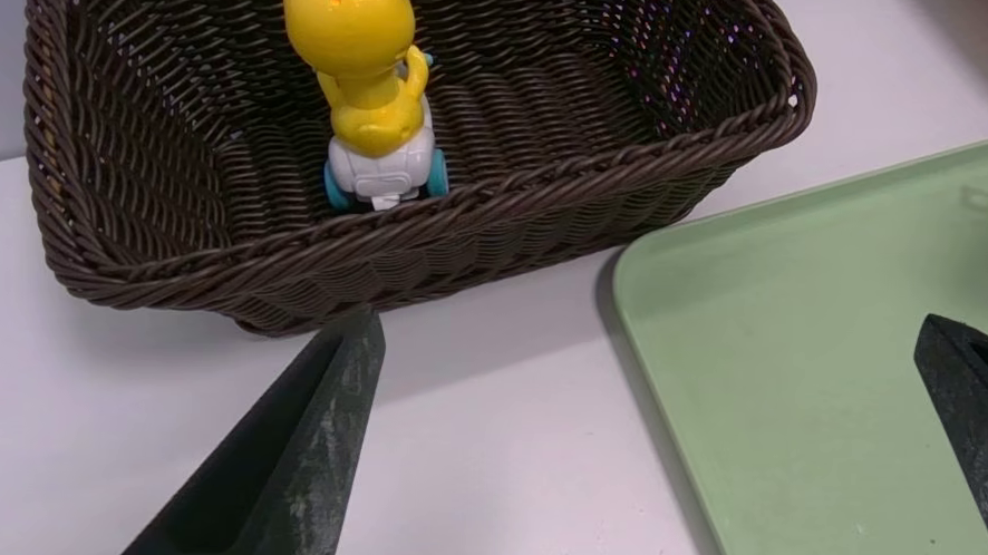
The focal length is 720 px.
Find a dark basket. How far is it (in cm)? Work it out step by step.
Location: (549, 188)
Opposite edges: (26, 143), (785, 143)
Span in the image = 785 − 26 = 759 px
Real span ≈ 29.0 cm
Distance from the camera = focal length × real span ÷ span in the image = 720 × 29.0 ÷ 759 = 27.5 cm
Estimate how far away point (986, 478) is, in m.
0.102
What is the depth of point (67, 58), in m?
0.287
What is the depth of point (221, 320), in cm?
35.0
